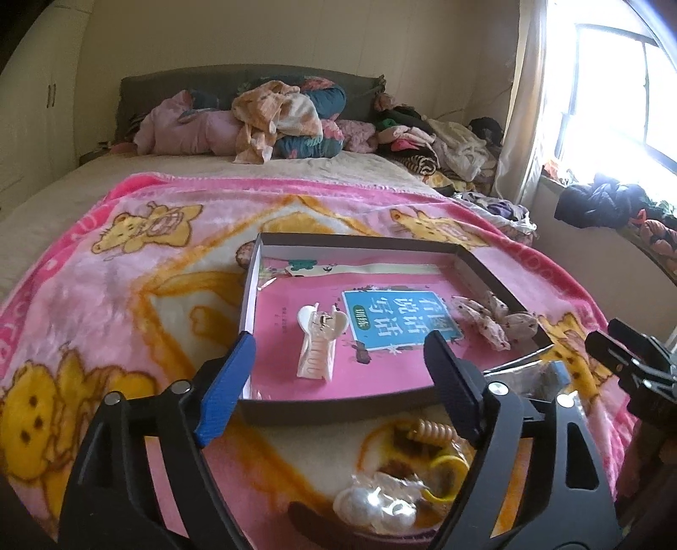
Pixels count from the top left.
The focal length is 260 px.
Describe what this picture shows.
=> A gripper's black jaws reach over a bed with a pink patterned blanket, where small items lie in and around a shallow box, with piled clothes and a bright window behind.
Distance of the spot at (240, 251) from the lens in cm?
=> 34.0 cm
What's the camera's distance to the shallow grey cardboard box at (334, 408) in cm?
=> 14.8 cm
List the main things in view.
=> A bed, a patterned blanket, a shallow box, a white clip, a blue card, a spotted bow, a spiral coil, a yellow ring, clear plastic packaging, piles of clothes, a curtain, a window and black gripper jaws.
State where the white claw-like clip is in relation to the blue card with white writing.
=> Next to it, on the left
How far from the camera would you say the gold spiral hair coil at (432, 432) is in cm?
=> 14.8 cm
